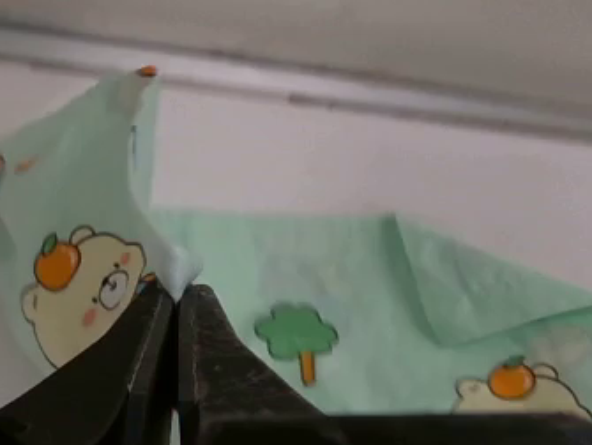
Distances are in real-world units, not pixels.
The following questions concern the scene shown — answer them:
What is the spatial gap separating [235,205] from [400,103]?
0.583 feet

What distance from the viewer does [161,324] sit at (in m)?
0.12

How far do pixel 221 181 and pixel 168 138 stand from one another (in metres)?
0.05

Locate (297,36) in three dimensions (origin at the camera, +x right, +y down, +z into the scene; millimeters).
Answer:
(0, -131, 490)

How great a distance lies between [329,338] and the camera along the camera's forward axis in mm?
454

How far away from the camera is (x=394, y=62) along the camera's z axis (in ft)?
1.76

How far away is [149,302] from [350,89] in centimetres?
45.5

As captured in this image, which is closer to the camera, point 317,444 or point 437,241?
point 317,444

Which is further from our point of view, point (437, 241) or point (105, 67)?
point (437, 241)

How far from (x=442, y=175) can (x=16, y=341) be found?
35.6 centimetres

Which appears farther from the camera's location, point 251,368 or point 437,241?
point 437,241

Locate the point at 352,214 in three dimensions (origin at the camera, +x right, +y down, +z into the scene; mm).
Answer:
(41, -6, 529)

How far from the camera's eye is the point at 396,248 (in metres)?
0.51

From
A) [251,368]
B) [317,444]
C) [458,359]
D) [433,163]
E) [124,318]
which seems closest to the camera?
[317,444]

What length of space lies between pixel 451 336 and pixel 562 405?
8.7 cm

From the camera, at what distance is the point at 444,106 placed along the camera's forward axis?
0.60 metres

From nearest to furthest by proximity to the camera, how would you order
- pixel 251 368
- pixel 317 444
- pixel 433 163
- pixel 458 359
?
pixel 317 444, pixel 251 368, pixel 458 359, pixel 433 163

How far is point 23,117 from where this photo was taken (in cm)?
43.7

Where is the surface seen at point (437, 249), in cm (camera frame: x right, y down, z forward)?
(10.1, 2.0, 51.9)

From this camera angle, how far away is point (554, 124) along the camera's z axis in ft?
2.12

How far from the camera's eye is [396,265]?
1.646ft

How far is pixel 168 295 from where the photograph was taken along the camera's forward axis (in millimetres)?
138

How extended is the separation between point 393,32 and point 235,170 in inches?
5.77
